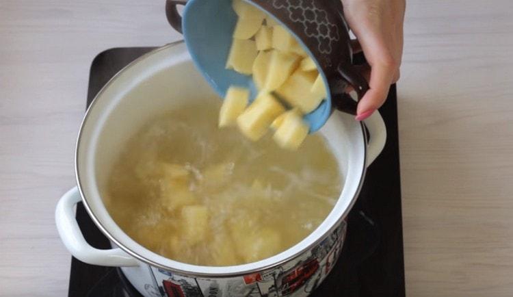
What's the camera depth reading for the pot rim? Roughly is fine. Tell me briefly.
The camera is 72 centimetres from the pot rim.

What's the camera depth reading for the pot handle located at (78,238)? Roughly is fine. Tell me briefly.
The camera is 76 centimetres from the pot handle located at (78,238).

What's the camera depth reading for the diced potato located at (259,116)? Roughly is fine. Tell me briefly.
The camera is 78 centimetres from the diced potato located at (259,116).

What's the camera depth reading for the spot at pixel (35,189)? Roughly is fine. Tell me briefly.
The camera is 90 centimetres from the spot at pixel (35,189).

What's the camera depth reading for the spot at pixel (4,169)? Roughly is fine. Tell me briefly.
The camera is 91 centimetres from the spot at pixel (4,169).

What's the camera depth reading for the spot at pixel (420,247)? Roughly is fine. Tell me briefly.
The camera is 86 centimetres from the spot at pixel (420,247).

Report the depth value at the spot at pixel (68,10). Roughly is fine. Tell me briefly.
Roughly 101 centimetres from the viewpoint.

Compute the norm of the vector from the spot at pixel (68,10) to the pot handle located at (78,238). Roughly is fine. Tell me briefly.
Estimated: 33 centimetres.

